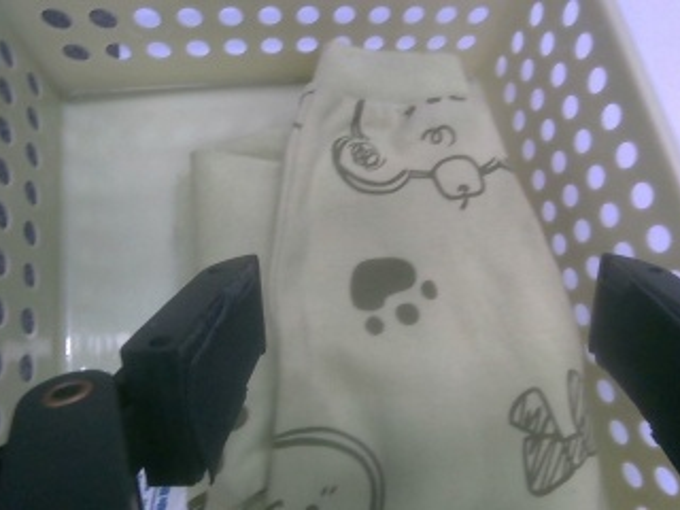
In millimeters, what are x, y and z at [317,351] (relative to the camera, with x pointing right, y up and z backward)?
(-7, -31, -152)

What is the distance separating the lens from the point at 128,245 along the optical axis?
7.46 inches

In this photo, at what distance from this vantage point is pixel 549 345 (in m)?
0.155

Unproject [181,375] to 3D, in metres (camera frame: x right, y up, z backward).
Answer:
(-0.022, -0.017, -0.066)

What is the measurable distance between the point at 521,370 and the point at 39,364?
0.160 metres

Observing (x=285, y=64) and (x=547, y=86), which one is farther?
(x=285, y=64)

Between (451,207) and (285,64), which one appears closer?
(451,207)

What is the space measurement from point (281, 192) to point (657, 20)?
262 mm

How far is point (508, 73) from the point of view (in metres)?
0.204

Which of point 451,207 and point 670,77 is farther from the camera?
point 670,77

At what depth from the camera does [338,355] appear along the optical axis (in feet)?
0.495

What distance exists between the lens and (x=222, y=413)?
0.255 feet

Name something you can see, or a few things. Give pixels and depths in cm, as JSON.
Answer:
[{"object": "cloth", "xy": [411, 319], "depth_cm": 15.9}]

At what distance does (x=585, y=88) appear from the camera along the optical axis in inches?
6.33

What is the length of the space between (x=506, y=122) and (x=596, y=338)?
0.483 ft

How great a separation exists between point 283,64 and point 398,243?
10.2 cm

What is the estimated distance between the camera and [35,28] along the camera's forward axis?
174 millimetres

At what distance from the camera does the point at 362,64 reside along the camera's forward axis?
0.199m
